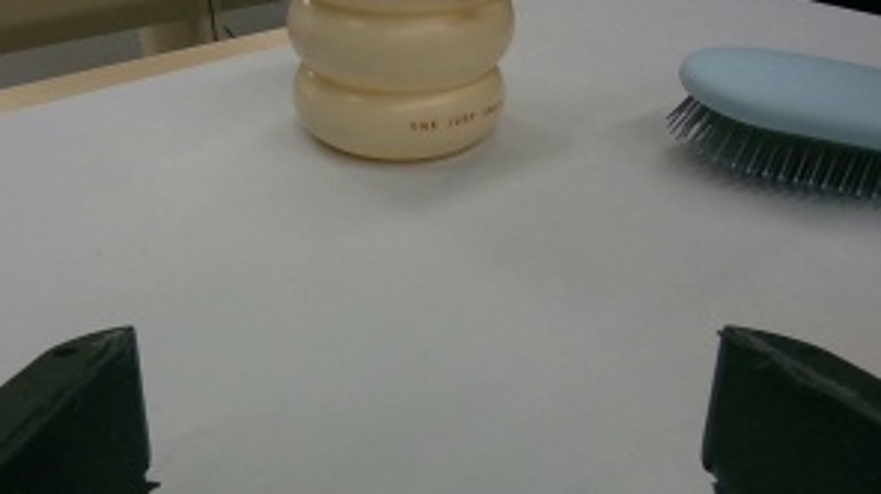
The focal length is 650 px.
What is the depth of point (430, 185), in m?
0.29
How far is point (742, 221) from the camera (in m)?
0.27
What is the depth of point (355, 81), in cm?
27.6
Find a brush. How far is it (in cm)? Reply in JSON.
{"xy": [819, 123], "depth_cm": 26.3}
